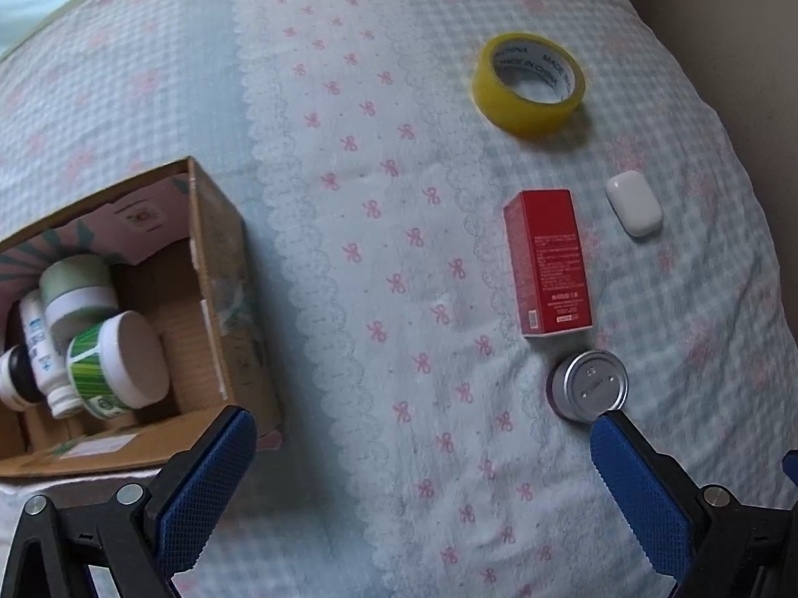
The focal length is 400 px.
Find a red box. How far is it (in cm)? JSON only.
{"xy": [548, 268], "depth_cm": 26.1}
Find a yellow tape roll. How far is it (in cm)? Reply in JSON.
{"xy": [527, 85], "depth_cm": 32.4}
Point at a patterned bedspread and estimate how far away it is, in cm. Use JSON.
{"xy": [433, 553], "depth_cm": 25.1}
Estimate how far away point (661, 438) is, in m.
0.28
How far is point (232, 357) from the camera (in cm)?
18.8
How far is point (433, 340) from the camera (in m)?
0.28
